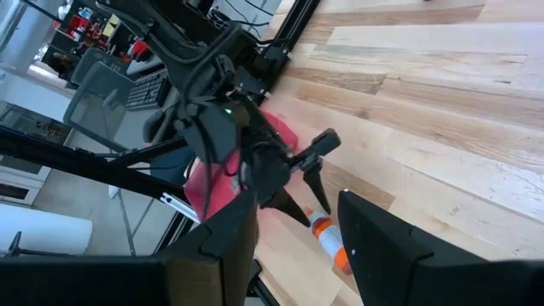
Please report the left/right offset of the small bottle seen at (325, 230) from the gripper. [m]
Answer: Right 0.062 metres
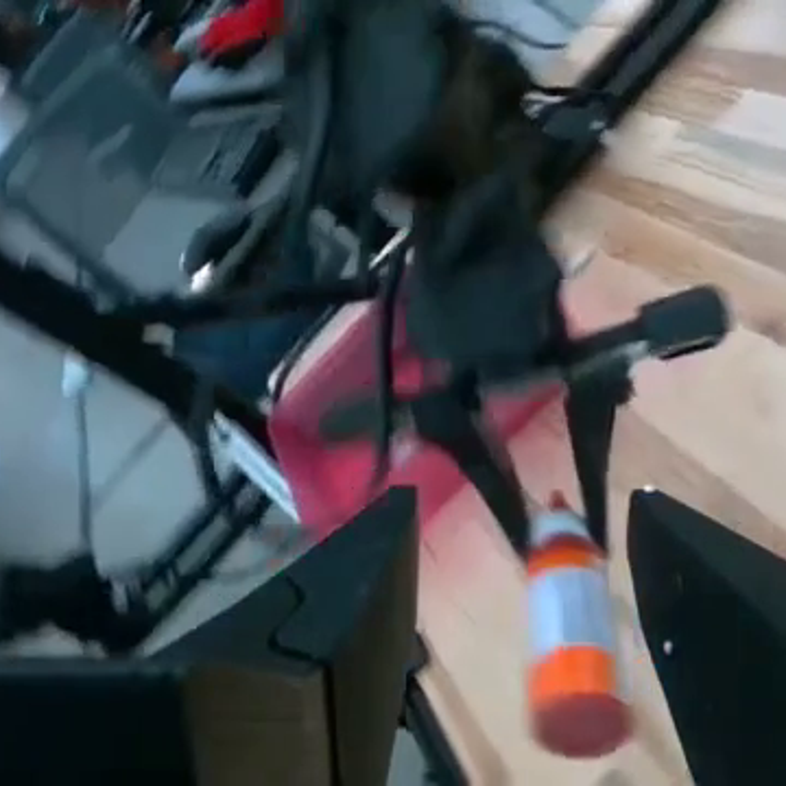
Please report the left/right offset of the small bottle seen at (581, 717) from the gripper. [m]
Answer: Right 0.032 metres
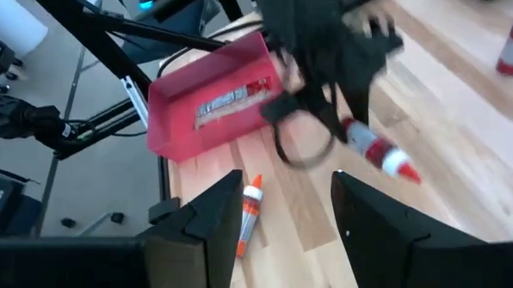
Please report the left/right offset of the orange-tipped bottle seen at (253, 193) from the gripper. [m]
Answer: Left 0.024 metres
